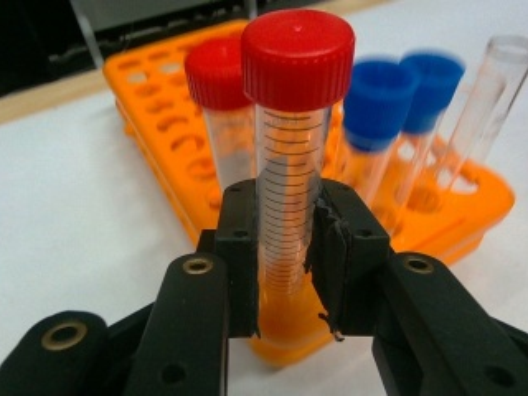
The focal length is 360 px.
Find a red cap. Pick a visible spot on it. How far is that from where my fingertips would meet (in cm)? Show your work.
Where the fingertips would meet: at (283, 222), depth ≈ 11.4 cm
Red cap: at (297, 40), depth ≈ 5.6 cm
Forward = object depth − fingertip depth = 5.6 − 11.4 = -5.8 cm
Right of the fingertips ≈ -0.2 cm
Down from the fingertips ≈ -3.2 cm
Distance = √(forward² + right² + down²) = √((-5.8)² + (-0.2)² + (-3.2)²) = 6.6 cm
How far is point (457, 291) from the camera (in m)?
0.064
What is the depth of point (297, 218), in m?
0.083
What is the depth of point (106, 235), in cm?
21.0
